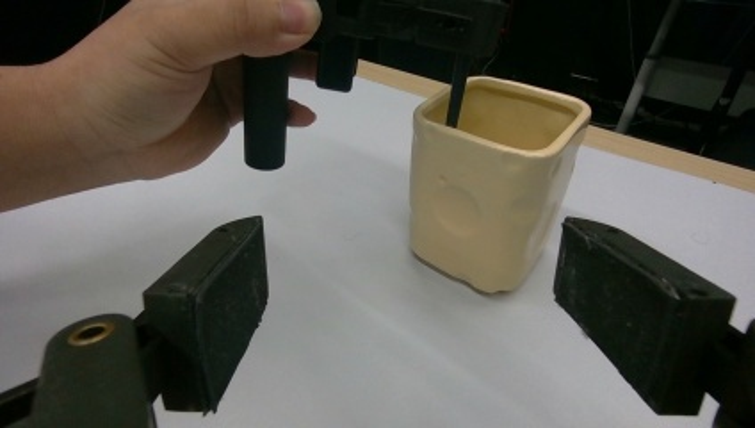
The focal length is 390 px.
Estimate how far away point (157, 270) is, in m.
0.278
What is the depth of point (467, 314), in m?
0.242
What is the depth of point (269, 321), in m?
0.241
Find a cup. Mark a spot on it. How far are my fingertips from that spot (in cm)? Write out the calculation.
Where the fingertips would meet: at (407, 236), depth ≈ 11.2 cm
Cup: at (492, 164), depth ≈ 19.1 cm
Ahead = object depth - fingertip depth = 19.1 - 11.2 = 7.9 cm
Right of the fingertips ≈ 4.8 cm
Down from the fingertips ≈ -3.0 cm
Distance = sqrt(ahead^2 + right^2 + down^2) = sqrt(7.9^2 + 4.8^2 + (-3.0)^2) = 9.7 cm
